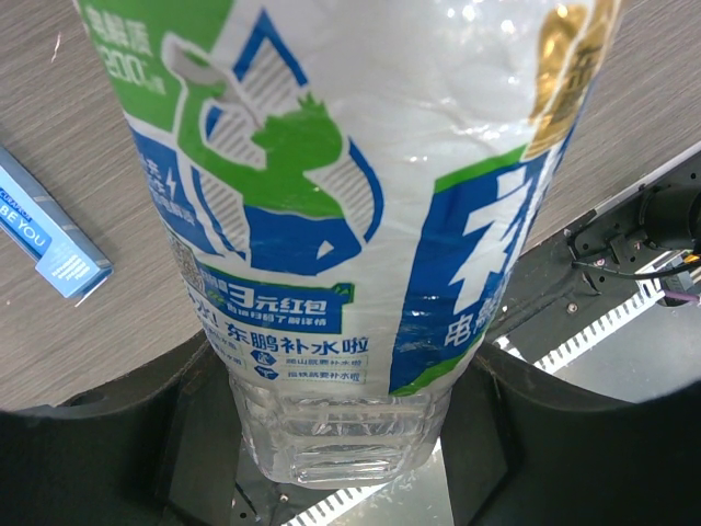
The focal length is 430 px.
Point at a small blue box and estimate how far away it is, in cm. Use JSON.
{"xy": [71, 263], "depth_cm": 34.5}
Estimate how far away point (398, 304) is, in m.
0.073
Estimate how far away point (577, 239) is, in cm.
43.4
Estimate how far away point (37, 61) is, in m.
0.354
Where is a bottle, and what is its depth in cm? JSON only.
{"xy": [352, 159], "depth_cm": 5.4}
